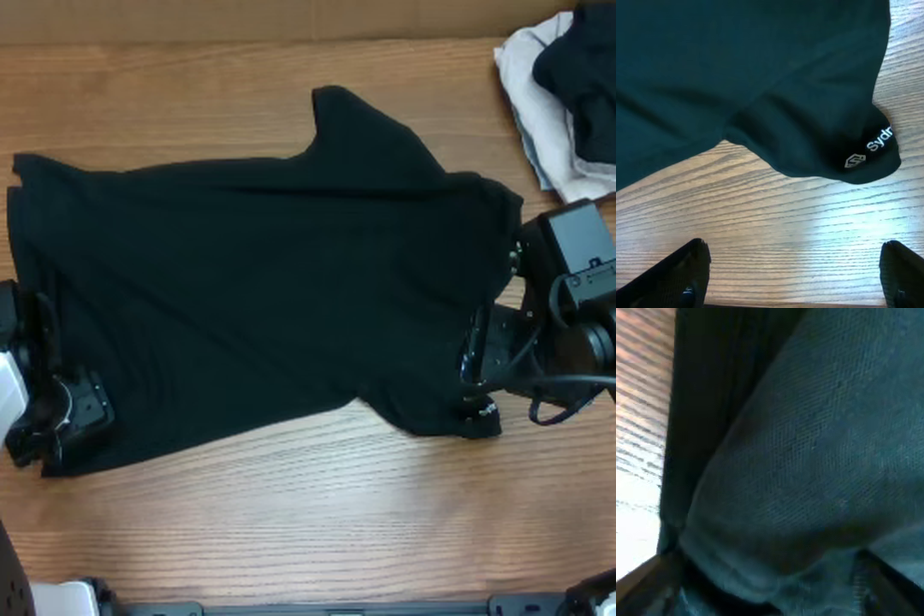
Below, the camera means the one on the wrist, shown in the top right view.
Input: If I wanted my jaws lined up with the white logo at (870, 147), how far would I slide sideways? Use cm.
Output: right 6.4
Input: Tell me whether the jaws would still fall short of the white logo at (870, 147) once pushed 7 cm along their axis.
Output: Yes
